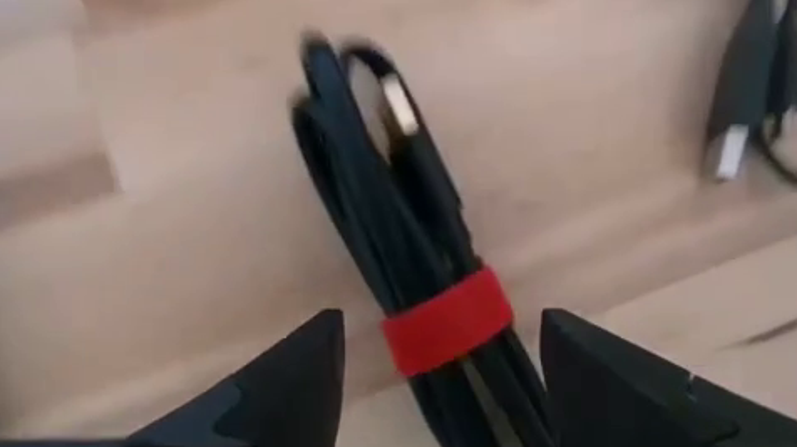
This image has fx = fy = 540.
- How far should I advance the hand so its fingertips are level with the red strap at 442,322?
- Around 10 mm forward.
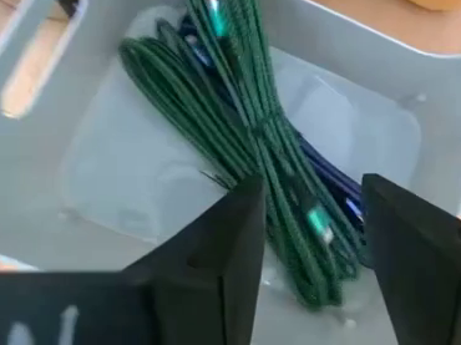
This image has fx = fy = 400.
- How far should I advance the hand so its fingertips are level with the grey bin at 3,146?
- Around 44 mm forward.
